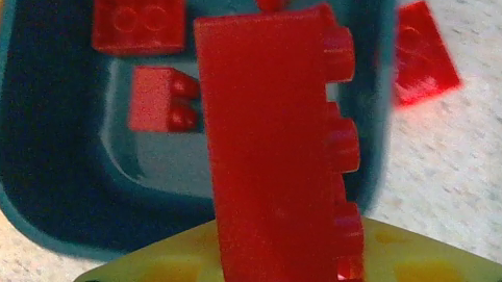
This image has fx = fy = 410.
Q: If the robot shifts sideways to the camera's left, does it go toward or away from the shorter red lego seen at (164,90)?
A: Toward
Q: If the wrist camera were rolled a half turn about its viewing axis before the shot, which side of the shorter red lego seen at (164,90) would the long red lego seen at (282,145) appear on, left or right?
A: Left
